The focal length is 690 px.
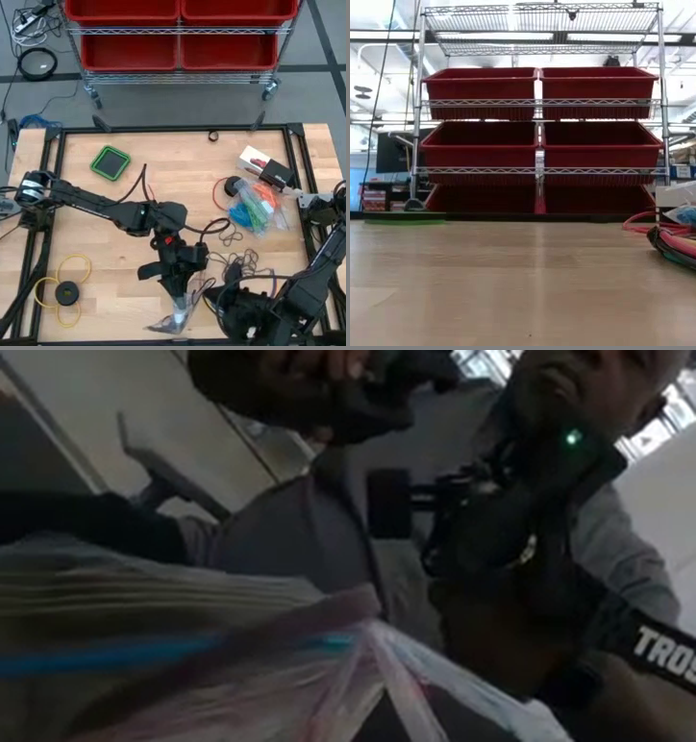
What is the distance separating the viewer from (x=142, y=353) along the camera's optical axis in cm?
374.0

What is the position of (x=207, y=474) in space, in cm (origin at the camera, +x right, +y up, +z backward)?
(-22.1, 11.0, -110.4)

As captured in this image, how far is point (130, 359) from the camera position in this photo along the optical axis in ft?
11.763

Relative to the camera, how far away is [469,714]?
0.091m

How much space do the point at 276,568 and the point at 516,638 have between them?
333 millimetres

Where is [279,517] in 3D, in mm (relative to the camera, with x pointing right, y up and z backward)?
(-79, 32, -815)

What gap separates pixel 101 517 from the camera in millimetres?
789

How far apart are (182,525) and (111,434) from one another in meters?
2.180

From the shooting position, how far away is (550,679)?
516mm

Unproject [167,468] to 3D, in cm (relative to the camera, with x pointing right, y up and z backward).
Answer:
(-25.2, 10.6, -97.8)

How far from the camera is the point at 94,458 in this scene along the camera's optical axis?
8.707ft

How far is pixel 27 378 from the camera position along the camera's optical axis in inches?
103.48

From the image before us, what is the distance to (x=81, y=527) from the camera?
0.755 metres

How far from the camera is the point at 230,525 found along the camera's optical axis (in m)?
0.847
